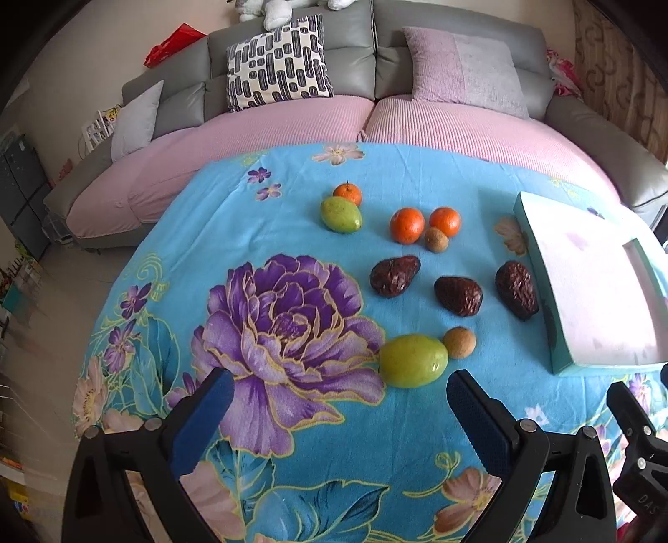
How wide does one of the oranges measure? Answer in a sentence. The real width of one of the oranges is roughly 3.8 cm.
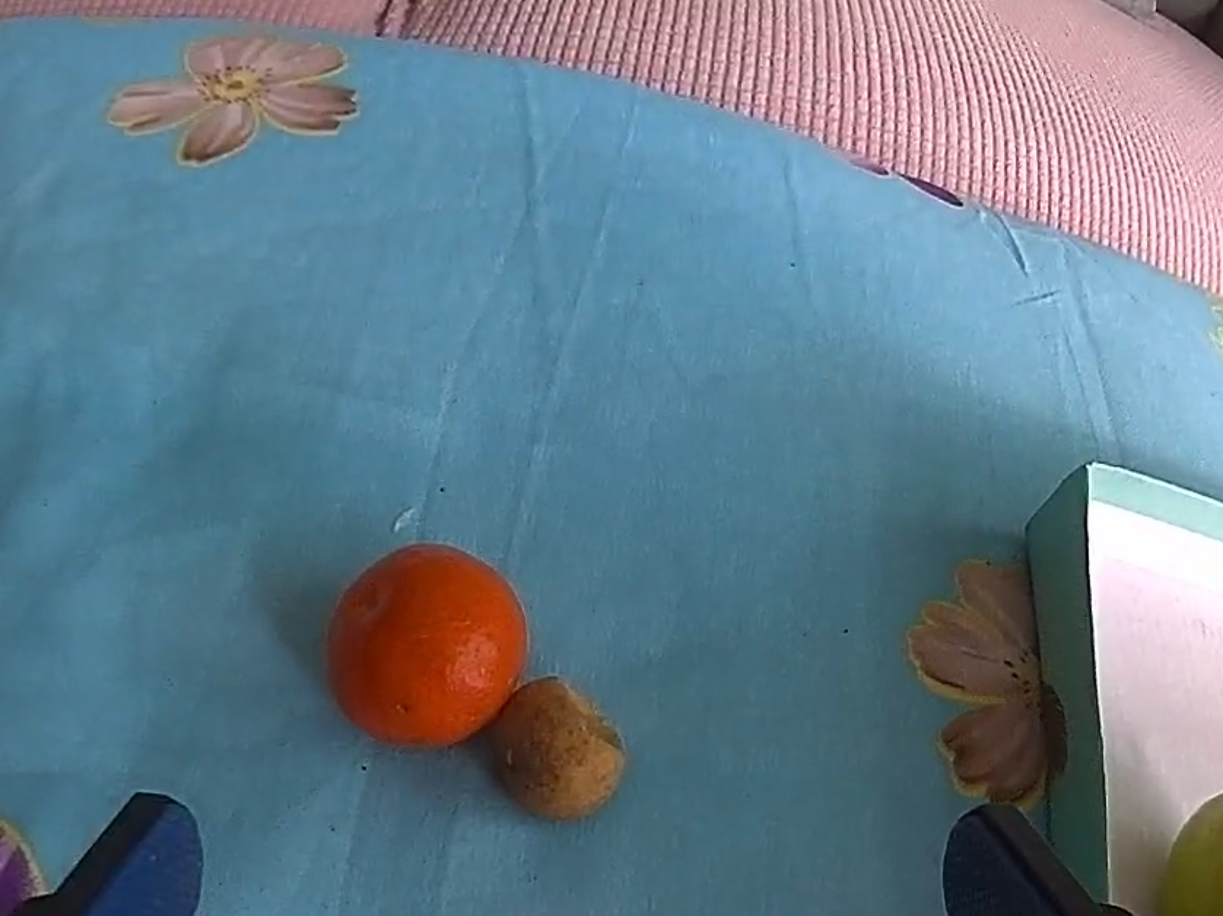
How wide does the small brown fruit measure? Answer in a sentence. The real width of the small brown fruit is roughly 2.6 cm.
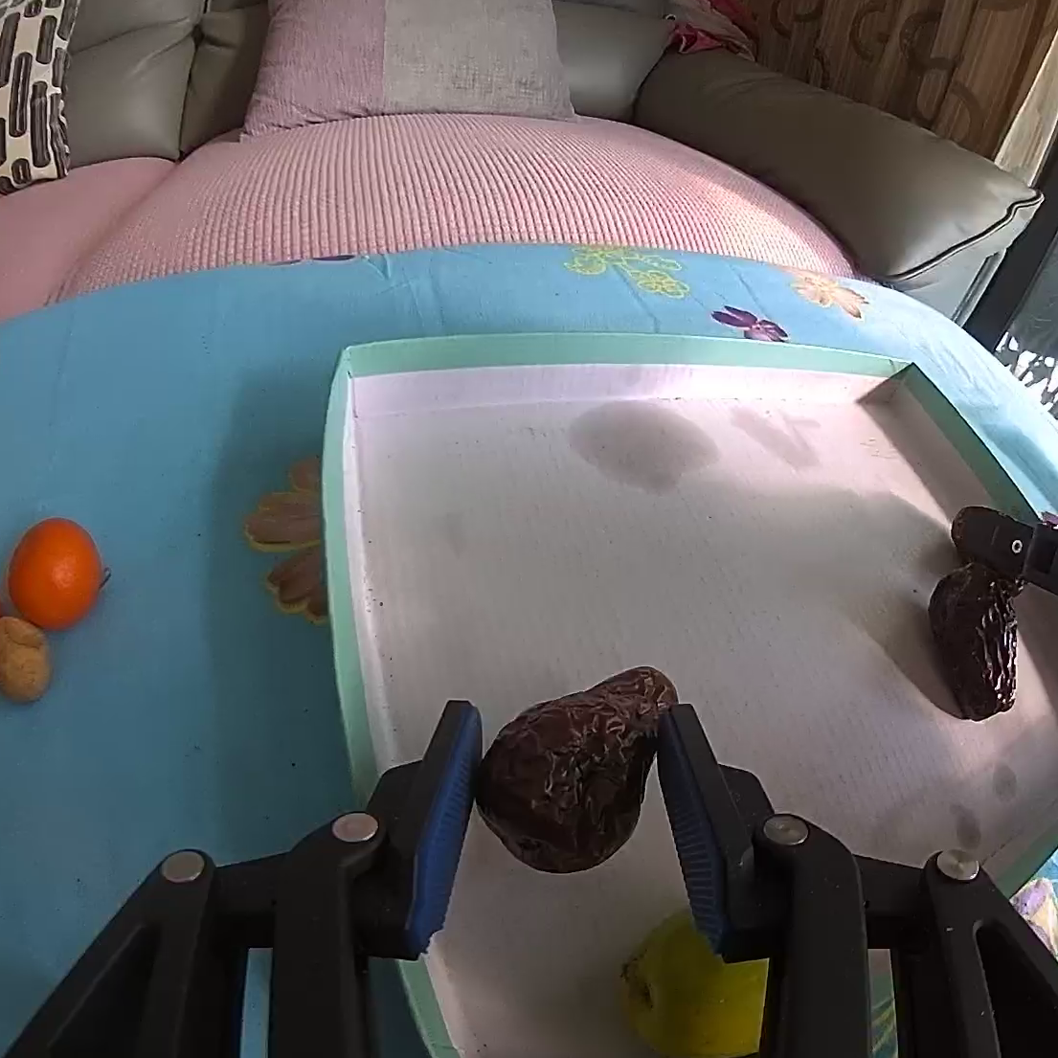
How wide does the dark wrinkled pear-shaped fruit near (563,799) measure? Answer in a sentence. The real width of the dark wrinkled pear-shaped fruit near (563,799) is roughly 3.2 cm.
